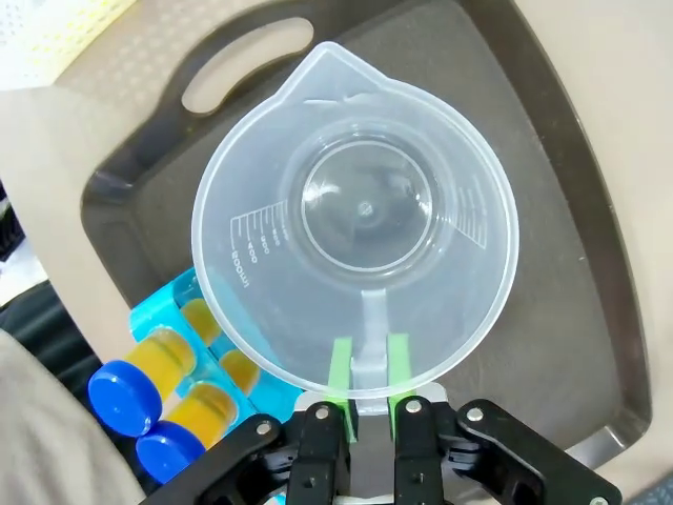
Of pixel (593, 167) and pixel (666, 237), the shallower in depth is pixel (593, 167).
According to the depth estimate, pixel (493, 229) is 0.110 m from the camera.
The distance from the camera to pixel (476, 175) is 0.108 m.
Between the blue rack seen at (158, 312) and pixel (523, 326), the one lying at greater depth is pixel (523, 326).
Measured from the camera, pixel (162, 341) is 0.172 m away.
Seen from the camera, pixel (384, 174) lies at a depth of 0.193 m.
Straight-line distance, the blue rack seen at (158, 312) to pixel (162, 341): 0.018 m.
